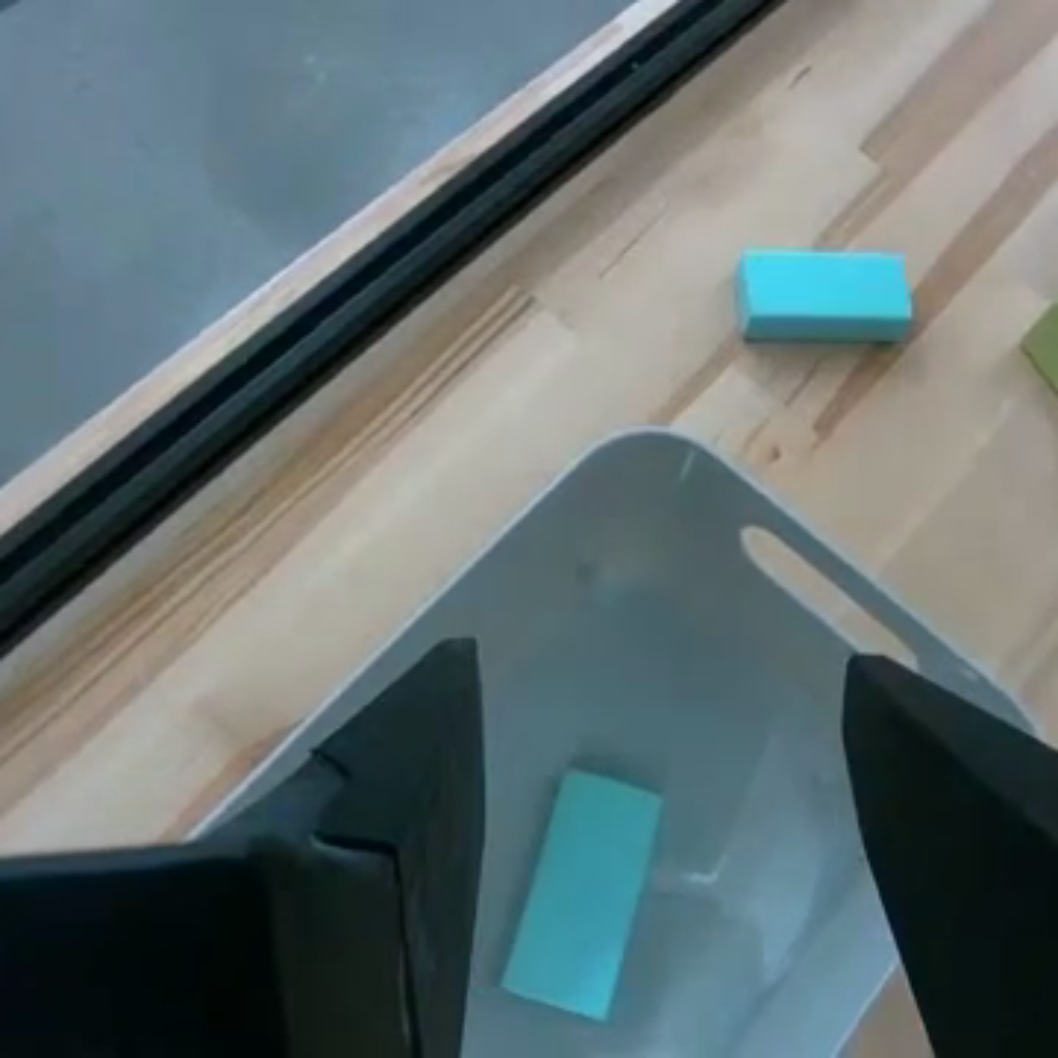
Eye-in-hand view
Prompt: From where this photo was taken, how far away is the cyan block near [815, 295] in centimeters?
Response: 34.1 cm.

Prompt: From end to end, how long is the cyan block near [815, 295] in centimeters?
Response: 6.2 cm.

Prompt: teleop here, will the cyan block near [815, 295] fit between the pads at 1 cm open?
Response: No.

